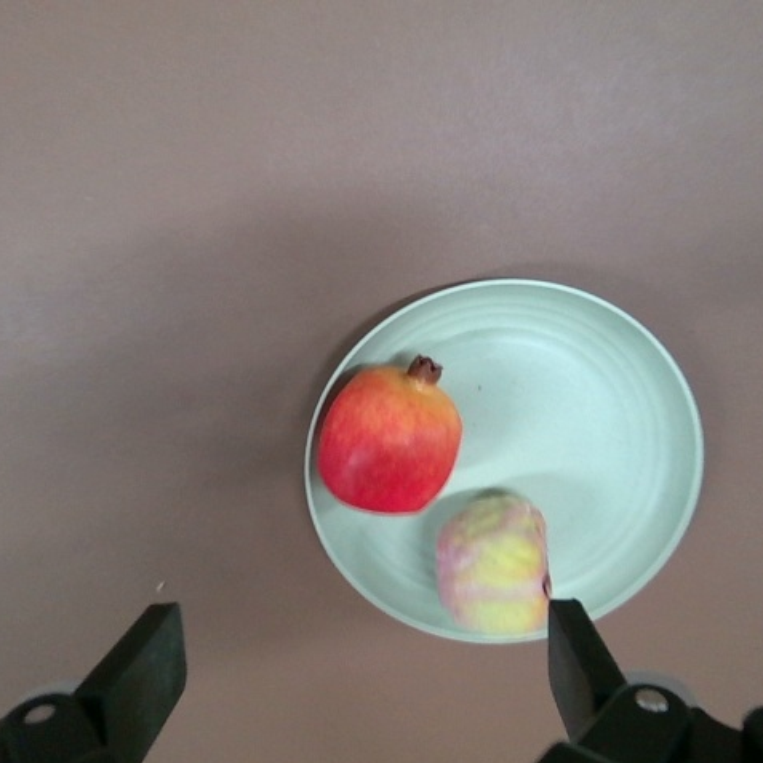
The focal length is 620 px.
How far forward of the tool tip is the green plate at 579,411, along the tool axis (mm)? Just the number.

200

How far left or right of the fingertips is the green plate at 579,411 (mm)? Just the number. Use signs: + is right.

113

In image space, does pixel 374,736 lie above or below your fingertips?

below

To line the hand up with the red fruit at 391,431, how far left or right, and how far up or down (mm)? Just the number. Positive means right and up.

4, 23

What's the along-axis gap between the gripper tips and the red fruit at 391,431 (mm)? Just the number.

138

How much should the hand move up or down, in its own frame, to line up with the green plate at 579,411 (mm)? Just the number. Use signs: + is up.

22

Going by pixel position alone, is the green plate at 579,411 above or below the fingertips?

above

